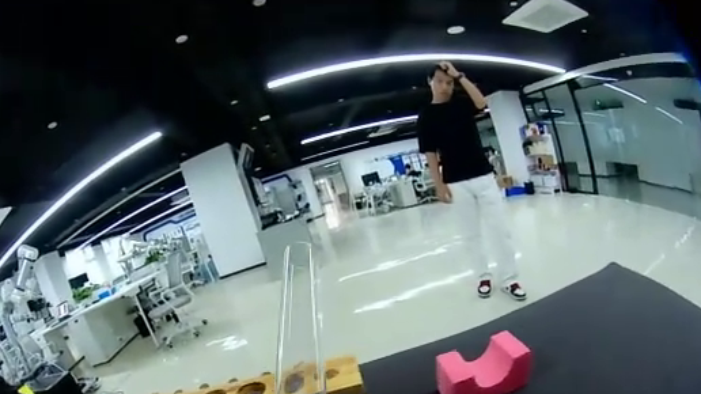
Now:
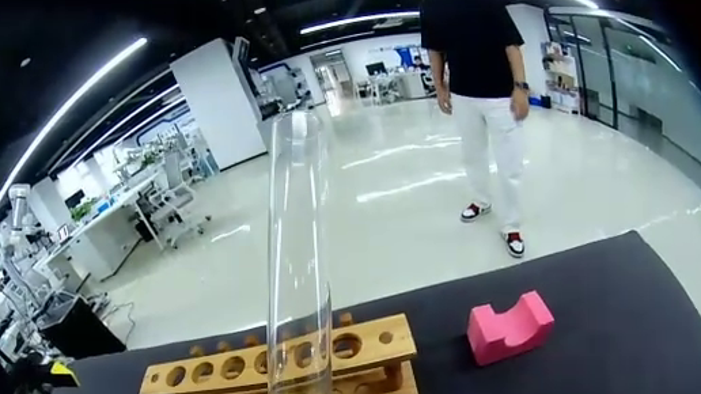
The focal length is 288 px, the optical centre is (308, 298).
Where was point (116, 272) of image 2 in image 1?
[109, 360]
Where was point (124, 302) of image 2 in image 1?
[114, 390]
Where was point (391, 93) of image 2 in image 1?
[386, 203]
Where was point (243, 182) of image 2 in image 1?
[241, 292]
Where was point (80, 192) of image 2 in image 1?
[85, 275]
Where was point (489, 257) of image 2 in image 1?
hidden
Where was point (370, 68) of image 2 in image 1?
[365, 178]
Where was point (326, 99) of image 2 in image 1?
[324, 212]
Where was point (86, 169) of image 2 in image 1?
[92, 254]
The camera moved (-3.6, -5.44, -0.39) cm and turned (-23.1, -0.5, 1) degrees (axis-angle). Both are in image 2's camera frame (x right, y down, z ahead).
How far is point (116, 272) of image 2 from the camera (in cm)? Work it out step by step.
Same point in image 1: (109, 360)
Lens distortion: too large to triangulate
Depth: about 307.0 cm
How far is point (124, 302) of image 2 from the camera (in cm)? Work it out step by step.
Same point in image 1: (114, 390)
Lens distortion: too large to triangulate
Depth: about 236.7 cm
